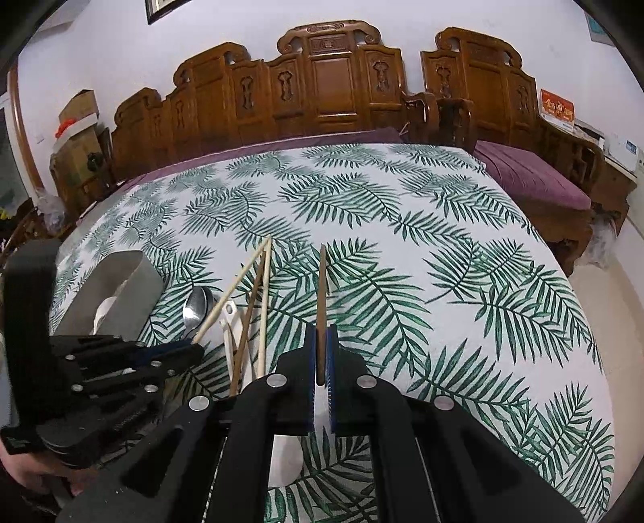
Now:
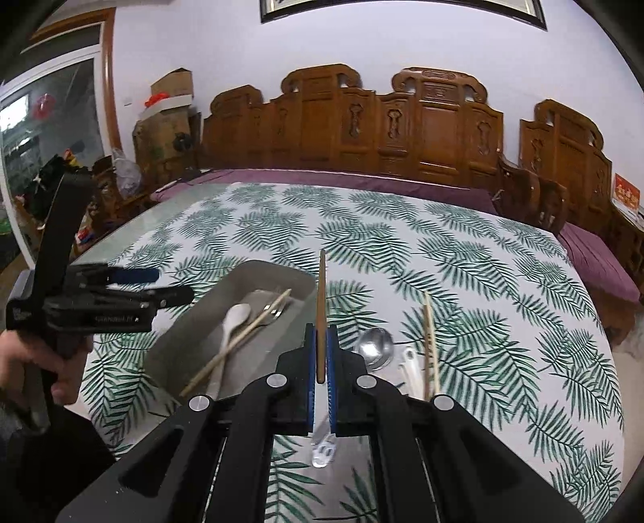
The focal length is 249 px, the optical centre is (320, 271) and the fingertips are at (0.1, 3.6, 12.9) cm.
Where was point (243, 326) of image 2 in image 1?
[108, 318]
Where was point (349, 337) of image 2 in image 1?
[183, 304]
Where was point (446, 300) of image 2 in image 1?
[294, 240]
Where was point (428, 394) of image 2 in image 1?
[247, 352]
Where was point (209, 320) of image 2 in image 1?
[86, 319]
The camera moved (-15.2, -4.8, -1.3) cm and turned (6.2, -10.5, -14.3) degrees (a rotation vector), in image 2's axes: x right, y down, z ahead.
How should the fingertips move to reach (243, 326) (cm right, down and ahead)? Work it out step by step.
Match in image 1: (108, 318)
Lens distortion: too large to triangulate
Estimated depth ≈ 29.9 cm
Right of the camera ≈ -9.7 cm
Down from the camera ≈ 7.0 cm
From the fingertips = (right, down, depth) − fingertips = (-9.7, 7.0, 29.9) − (0.1, 3.6, 12.9) = (-9.8, 3.4, 17.0) cm
Between the fingers? no
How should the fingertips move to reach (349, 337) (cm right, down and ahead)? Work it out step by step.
Match in image 1: (183, 304)
Lens distortion: too large to triangulate
Estimated depth ≈ 29.0 cm
Right of the camera ≈ 3.4 cm
Down from the camera ≈ 7.9 cm
From the fingertips = (right, down, depth) − fingertips = (3.4, 7.9, 29.0) − (0.1, 3.6, 12.9) = (3.3, 4.3, 16.1) cm
Between the fingers? no
